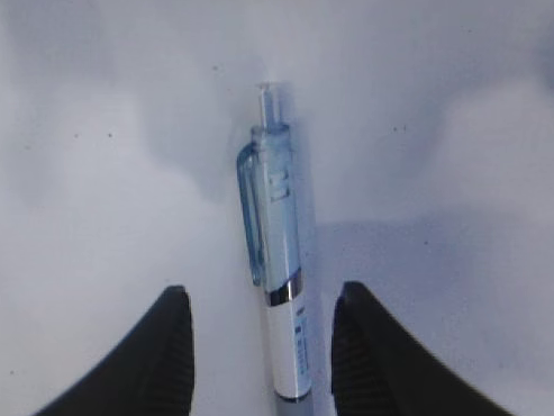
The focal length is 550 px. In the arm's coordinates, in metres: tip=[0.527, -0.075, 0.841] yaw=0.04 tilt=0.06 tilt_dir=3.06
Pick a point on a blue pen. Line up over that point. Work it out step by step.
Blue pen: at (277, 280)
Going straight down, the gripper lands at: (263, 224)
Gap right in the picture ~ 0.004 m
Gap up in the picture ~ -0.017 m
Picture right, in the arm's axes = (cos(yaw), sin(yaw)) = (cos(0.04), sin(0.04)) = (0.999, 0.040)
Picture up, in the arm's axes = (-sin(yaw), cos(yaw)) = (-0.040, 0.999)
Move = gap right * picture right + gap up * picture up = 0.004 * (0.999, 0.040) + (-0.017) * (-0.040, 0.999) = (0.005, -0.017) m
Target = tip + move = (0.527, -0.075) + (0.005, -0.017) = (0.532, -0.092) m
Length of the move = sqrt(0.005**2 + (-0.017)**2) = 0.018 m
Already lined up (within 0.02 m)? 0.018 < 0.02, so yes
